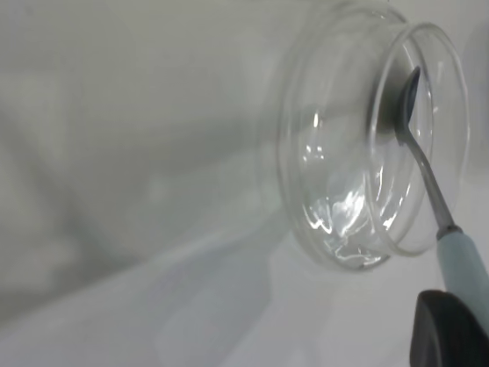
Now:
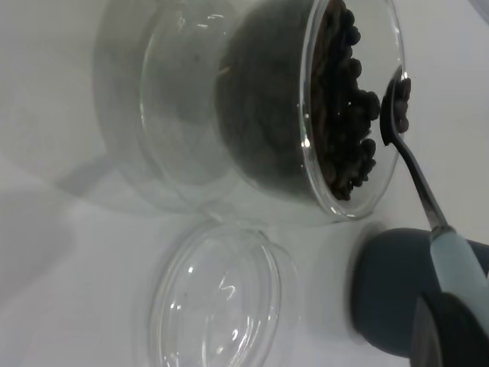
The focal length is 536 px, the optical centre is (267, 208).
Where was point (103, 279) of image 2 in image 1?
[214, 106]
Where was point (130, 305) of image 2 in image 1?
[255, 141]
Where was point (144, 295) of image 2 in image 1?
[270, 127]
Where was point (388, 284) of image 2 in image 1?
out of view
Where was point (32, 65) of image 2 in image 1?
out of view
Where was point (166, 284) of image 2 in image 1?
[295, 109]
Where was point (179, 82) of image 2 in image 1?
out of view
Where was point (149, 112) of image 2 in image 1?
out of view
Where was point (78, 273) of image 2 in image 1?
[180, 97]
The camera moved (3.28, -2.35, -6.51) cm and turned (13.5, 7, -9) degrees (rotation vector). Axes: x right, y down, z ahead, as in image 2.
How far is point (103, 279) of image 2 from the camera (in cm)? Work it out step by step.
Match in image 1: (214, 106)
Lens distortion: small
Corrected for the turn = (214, 106) rotated by (-13.5, -7, 9) degrees = (155, 220)
Parallax in y = 220 − 279 = -59 px
Pixels from centre = 220 − 208 = 12 px
Depth = (focal length × move down − pixels from centre × move ahead) ÷ parallax = (536 × (-2.35) − 12 × (-6.51)) ÷ (-59) = (-1259.6 − (-78.12)) ÷ (-59) = -1181.48 ÷ (-59) = 20.0 cm
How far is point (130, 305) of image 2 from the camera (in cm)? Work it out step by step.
Match in image 1: (255, 141)
Lens distortion: small
Corrected for the turn = (255, 141) rotated by (-13.5, -7, 9) degrees = (190, 261)
Parallax in x = 190 − 130 = 60 px
Pixels from centre = 190 − 267 = -77 px
Depth = (focal length × move right − pixels from centre × move ahead) ÷ parallax = (536 × 3.28 − (-77) × (-6.51)) ÷ 60 = (1758.08 − 501.27) ÷ 60 = 1256.81 ÷ 60 = 20.9 cm
